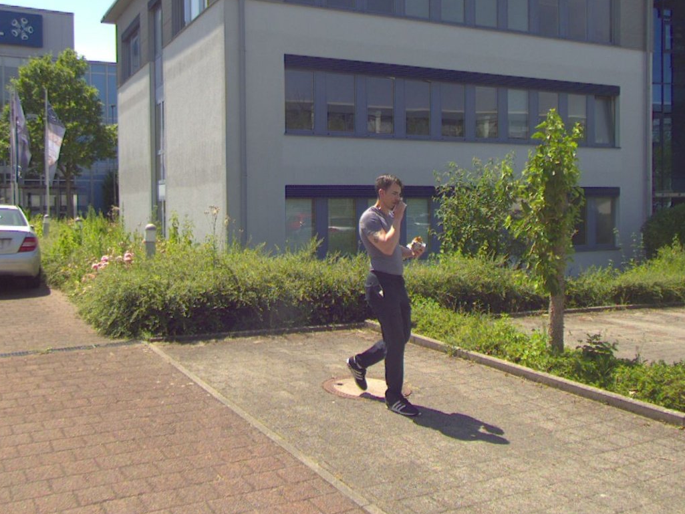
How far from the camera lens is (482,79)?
19706 mm

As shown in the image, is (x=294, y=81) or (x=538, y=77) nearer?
(x=294, y=81)

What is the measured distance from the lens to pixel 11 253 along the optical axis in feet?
33.4

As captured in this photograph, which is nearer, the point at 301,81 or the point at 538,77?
the point at 301,81

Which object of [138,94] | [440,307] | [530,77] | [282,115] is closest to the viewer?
[440,307]

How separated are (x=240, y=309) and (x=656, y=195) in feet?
65.0

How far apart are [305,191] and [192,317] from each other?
32.1 ft

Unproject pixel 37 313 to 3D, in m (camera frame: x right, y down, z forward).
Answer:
(-4.07, 0.73, 8.50)

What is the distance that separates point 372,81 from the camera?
18.0 m

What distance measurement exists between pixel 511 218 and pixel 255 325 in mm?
3235

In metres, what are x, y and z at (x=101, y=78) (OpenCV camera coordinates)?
(-17.87, -12.66, 46.87)

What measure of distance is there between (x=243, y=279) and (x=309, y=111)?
1005 centimetres

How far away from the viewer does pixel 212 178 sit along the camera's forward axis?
16.7 m

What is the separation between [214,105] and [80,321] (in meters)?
9.72

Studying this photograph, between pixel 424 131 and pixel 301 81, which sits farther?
pixel 424 131

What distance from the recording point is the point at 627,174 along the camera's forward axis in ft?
74.7

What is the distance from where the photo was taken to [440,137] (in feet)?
62.1

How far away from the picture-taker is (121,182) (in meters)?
26.7

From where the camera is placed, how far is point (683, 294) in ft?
40.0

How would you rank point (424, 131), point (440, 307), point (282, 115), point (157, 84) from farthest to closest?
1. point (157, 84)
2. point (424, 131)
3. point (282, 115)
4. point (440, 307)

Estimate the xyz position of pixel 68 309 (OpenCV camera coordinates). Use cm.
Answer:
(-371, 70, 868)

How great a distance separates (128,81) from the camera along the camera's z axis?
82.0 feet

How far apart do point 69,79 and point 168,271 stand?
34328 mm
